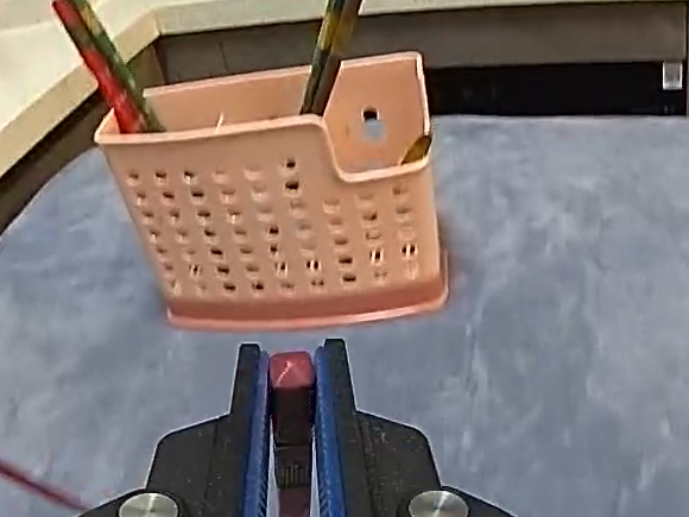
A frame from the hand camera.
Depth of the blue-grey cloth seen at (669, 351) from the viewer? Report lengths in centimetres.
37.2 cm.
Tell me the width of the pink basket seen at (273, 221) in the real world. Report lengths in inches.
7.1 in.
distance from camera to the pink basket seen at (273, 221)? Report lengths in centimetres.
42.1 cm.
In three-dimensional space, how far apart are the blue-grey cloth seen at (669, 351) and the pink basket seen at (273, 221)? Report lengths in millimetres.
240 mm.
